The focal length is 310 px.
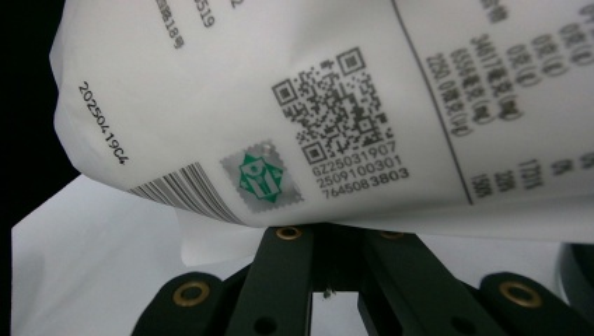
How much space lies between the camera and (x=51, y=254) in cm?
27.6

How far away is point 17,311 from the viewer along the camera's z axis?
0.780 ft

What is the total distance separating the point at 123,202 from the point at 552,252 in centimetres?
31.2

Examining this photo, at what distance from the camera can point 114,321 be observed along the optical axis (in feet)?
0.62

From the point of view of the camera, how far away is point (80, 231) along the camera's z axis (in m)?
0.28

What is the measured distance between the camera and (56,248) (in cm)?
27.8

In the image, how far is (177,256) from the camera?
206 millimetres

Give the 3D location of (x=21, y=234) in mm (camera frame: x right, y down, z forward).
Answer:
(-296, 72, 326)

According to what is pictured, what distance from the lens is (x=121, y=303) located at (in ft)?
0.65

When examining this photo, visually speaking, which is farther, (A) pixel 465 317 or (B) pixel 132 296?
(B) pixel 132 296

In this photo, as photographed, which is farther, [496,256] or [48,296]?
[48,296]

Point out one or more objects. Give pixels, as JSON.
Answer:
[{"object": "pouch", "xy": [294, 118]}]

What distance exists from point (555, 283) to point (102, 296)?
25.2cm

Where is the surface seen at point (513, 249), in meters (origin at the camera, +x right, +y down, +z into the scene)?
(0.092, 0.035, 0.128)

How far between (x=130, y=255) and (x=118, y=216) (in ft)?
0.20

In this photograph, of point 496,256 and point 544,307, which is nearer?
point 544,307

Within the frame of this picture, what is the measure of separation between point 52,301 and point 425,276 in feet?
0.92

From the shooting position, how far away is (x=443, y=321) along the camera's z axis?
1.88 inches
